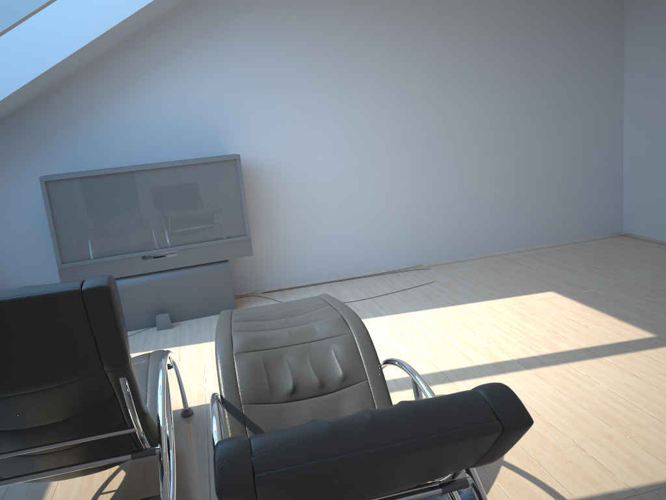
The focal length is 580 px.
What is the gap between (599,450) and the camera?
2.73m

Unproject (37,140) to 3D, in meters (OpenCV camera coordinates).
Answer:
(-2.68, -0.99, 5.24)

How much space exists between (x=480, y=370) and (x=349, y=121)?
10.2ft

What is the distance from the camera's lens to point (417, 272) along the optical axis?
6167 mm

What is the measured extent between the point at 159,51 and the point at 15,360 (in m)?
4.27

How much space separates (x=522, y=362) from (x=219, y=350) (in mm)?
2110

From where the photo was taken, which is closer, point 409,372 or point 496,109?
point 409,372

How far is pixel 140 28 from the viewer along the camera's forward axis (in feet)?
17.2

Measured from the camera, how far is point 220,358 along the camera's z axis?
8.38 feet

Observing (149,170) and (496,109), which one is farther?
(496,109)

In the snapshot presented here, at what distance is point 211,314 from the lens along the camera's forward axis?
17.7 feet

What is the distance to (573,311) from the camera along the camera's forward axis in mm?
4561

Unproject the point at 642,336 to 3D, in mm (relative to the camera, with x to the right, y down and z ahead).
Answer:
(2128, 592, 3961)

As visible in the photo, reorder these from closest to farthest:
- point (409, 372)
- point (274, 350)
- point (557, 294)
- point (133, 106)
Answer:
point (409, 372) → point (274, 350) → point (557, 294) → point (133, 106)

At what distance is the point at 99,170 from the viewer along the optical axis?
496 cm

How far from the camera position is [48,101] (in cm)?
520

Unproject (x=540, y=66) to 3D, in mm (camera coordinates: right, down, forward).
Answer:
(2237, -1977, 6228)

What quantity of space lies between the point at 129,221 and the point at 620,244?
520 cm

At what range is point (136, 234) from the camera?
512 centimetres

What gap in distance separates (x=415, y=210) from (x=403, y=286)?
95 cm

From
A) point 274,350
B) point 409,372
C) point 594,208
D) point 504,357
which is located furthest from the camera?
point 594,208

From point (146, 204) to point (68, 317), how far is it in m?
3.58

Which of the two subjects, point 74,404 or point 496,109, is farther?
point 496,109
